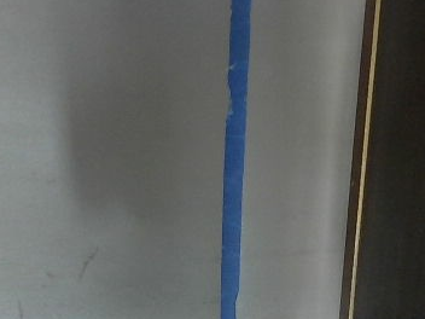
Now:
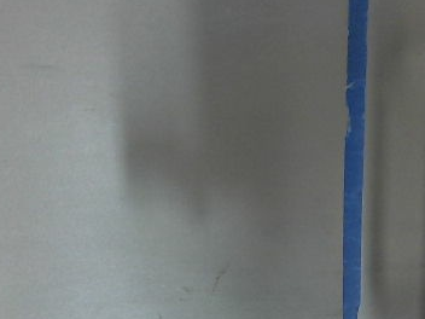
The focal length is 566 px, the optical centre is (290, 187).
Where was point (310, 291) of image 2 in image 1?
[187, 279]
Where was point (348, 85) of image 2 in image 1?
[230, 66]
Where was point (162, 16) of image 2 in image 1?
out of view
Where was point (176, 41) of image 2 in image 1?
[44, 7]
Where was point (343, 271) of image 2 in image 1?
[221, 258]
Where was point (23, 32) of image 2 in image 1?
out of view
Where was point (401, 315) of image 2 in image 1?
[280, 304]
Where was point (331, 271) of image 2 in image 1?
[209, 258]
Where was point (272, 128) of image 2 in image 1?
[148, 107]
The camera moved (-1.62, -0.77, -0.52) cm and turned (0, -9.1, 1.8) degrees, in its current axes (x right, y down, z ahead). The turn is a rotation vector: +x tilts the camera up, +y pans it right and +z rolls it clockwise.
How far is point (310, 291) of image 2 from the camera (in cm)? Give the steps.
In image 1: (187, 279)
Lens distortion: small
Corrected for the turn = (187, 279) rotated by (0, 9.1, -1.8) degrees = (281, 279)
Shift in x = 281 - 310 = -29 px
Pixels from centre = 281 - 290 = -9 px
Depth = (focal length * move right - pixels from centre * move ahead) / shift = (566 * (-1.62) - (-9) * (-0.52)) / (-29) = (-916.92 - 4.68) / (-29) = -921.6 / (-29) = 31.8 cm
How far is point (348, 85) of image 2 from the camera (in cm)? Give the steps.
In image 1: (230, 66)
Lens distortion: small
Corrected for the turn = (230, 66) rotated by (0, 9.1, -1.8) degrees = (316, 67)
Shift in x = 316 - 348 = -32 px
Pixels from centre = 316 - 290 = 26 px
Depth = (focal length * move right - pixels from centre * move ahead) / shift = (566 * (-1.62) - 26 * (-0.52)) / (-32) = (-916.92 - (-13.52)) / (-32) = -903.4 / (-32) = 28.2 cm
